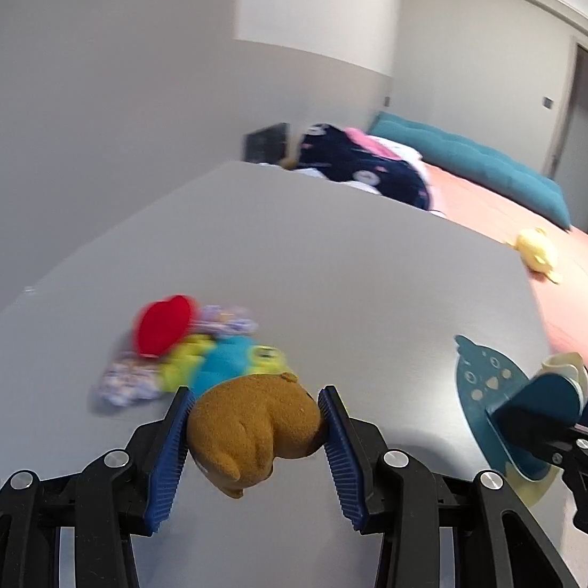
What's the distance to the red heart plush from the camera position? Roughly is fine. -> 0.20 metres.
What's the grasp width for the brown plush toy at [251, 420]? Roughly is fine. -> 0.03 metres.
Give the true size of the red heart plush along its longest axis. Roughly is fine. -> 0.05 metres.
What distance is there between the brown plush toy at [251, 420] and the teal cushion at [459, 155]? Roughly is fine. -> 2.03 metres.
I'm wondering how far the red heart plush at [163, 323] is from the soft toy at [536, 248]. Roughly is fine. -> 1.26 metres.
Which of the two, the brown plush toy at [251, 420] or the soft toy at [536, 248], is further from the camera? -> The soft toy.
